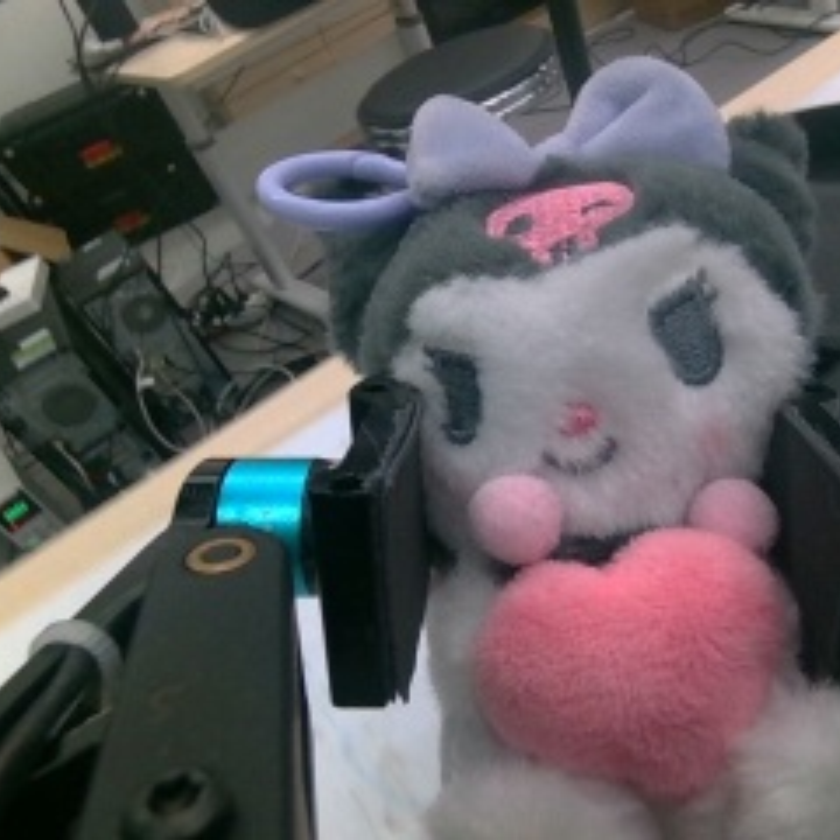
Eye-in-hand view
Operator: Would it be wrong to say the pink heart @ [635, 645] is in the left half of the picture?
Robot: yes
Operator: For the pink heart @ [635, 645] to come late in a sideways sweep across the picture, which side should the sweep start on, left or right?
Robot: left
Operator: If fog creeps into the image from the bottom edge, which of the little plush toy @ [572, 288] or the pink heart @ [635, 645] is swallowed first?
Robot: the pink heart
Operator: If I flick the little plush toy @ [572, 288] sideways toward whichever left-or-right border of the image is closest, does it go right or left?
Robot: right
Operator: If a crop mistakenly cut the little plush toy @ [572, 288] out of the photo, which half was kept, left or right?
Robot: left
